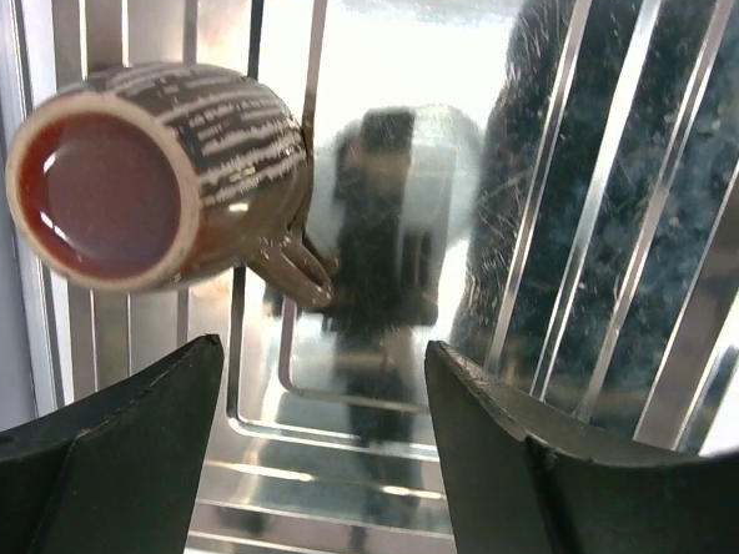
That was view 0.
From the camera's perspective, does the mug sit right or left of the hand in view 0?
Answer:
left
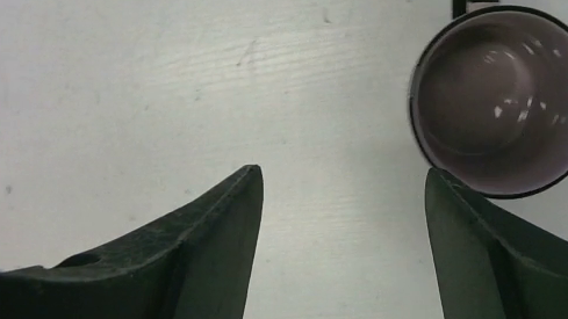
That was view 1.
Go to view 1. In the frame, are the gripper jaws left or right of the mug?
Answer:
left
